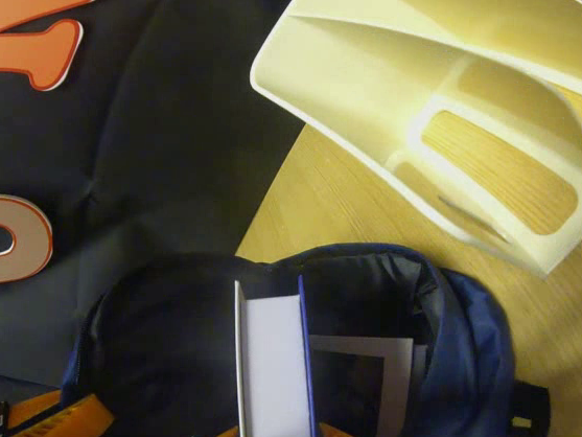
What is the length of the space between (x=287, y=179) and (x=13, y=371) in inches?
33.25

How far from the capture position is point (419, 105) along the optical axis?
1.054 feet

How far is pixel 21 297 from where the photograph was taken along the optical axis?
47.6cm

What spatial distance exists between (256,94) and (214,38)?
0.122 m

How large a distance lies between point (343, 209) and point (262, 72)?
226mm

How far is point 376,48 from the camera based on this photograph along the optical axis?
275mm

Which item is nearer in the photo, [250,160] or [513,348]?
[513,348]

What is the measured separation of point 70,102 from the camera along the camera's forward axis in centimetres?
35.4

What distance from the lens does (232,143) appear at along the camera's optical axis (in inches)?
20.45

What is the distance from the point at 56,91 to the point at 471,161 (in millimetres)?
483

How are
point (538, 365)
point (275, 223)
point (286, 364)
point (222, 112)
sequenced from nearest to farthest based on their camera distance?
point (286, 364)
point (538, 365)
point (222, 112)
point (275, 223)

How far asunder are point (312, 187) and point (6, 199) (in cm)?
46.6

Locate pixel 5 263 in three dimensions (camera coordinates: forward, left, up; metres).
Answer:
(0.429, 0.499, -0.059)

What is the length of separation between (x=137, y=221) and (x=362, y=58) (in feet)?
1.463

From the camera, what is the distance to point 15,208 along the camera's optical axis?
384mm

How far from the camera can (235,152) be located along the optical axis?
1.746ft

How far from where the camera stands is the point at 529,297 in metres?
0.200

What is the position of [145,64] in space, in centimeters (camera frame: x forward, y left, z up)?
(37.3, 18.1, 24.4)

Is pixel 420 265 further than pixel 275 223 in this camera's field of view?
No

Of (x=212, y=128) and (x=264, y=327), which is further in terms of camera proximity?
(x=212, y=128)

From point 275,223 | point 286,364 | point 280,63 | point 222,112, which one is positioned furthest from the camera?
point 275,223

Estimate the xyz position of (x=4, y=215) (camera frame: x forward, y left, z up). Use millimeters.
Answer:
(378, 433, 34)

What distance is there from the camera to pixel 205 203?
0.571 metres
